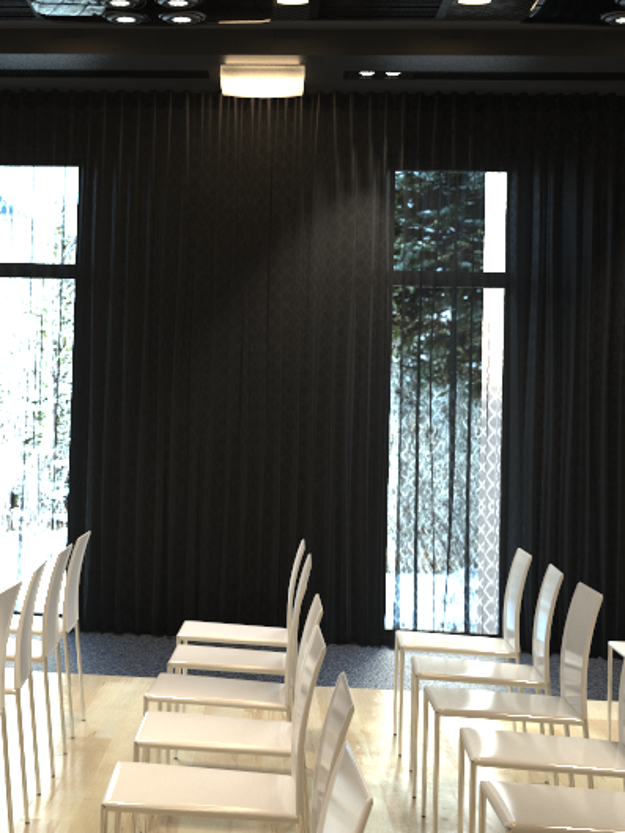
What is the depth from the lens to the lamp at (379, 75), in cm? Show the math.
Edge pixels: (343, 75), (405, 75)
True size across the line of sight ≈ 37.8 cm
Apparent size = 405 − 343 = 62 px
Focal length ≈ 1400 px
Distance = focal length × true size / apparent size = 1400 × 37.8 / 62 = 853.5 cm
